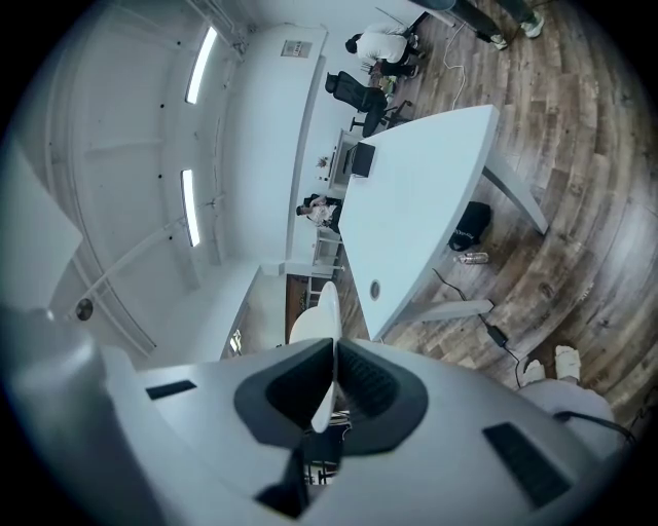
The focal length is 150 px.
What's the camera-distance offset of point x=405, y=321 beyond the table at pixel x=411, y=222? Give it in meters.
0.13 m.

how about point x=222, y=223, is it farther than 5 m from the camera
No.

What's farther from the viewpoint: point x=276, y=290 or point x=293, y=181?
Point x=276, y=290.

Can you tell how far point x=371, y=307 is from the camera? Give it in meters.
0.46 m.

